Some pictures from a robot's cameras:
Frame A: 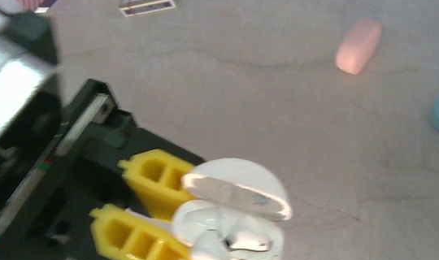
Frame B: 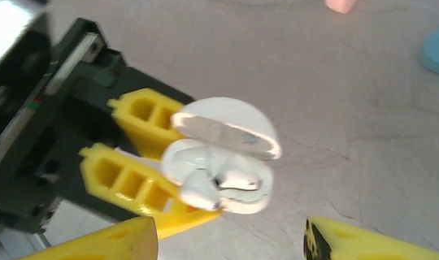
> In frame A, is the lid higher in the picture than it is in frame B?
no
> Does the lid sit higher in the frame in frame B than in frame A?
yes
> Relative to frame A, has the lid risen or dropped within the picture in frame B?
risen
